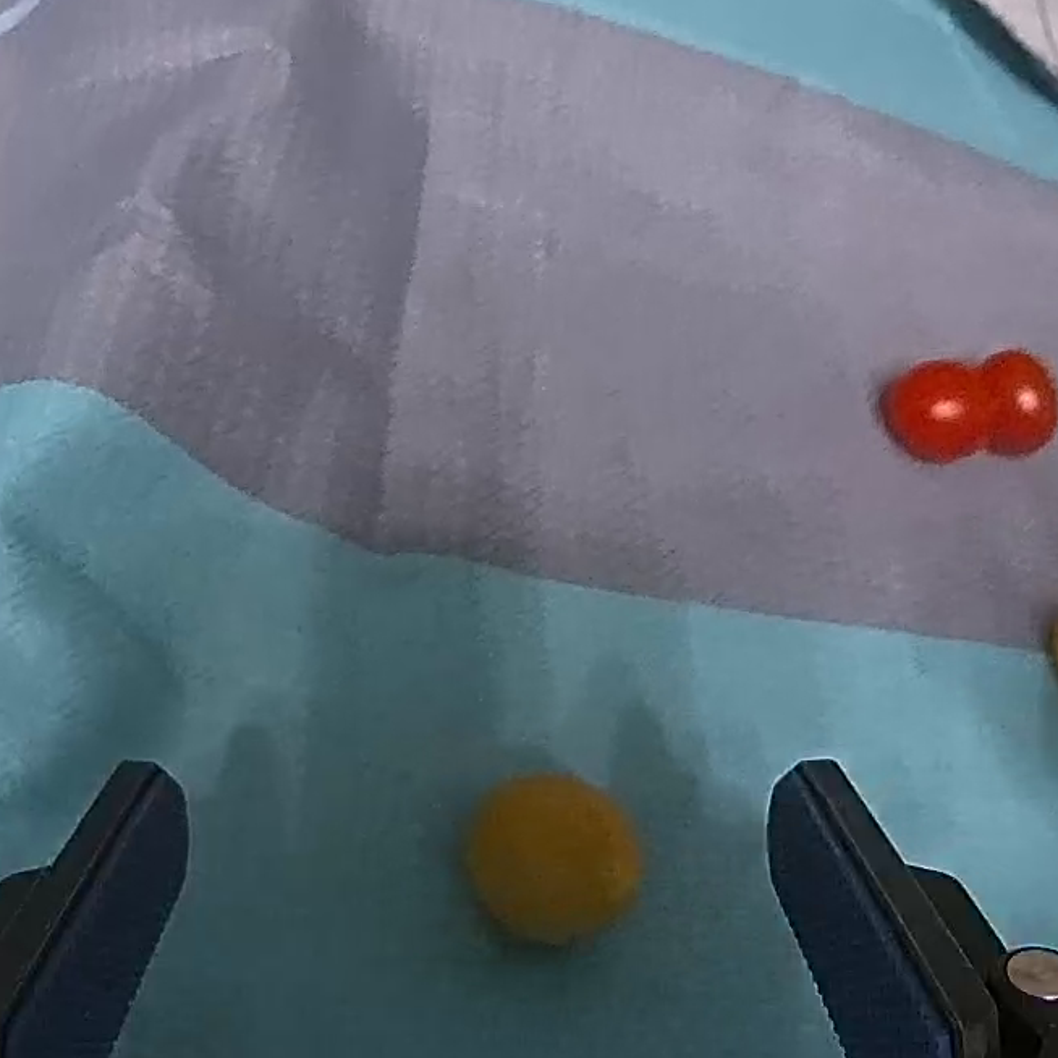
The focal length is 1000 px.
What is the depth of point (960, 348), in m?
0.264
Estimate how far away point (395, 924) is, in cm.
14.7
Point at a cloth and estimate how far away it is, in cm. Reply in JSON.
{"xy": [288, 253], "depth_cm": 19.4}
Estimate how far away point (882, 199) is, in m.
0.268
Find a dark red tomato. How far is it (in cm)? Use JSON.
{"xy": [1024, 414], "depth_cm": 23.7}
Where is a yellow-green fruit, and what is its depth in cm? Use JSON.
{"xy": [549, 853], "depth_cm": 14.2}
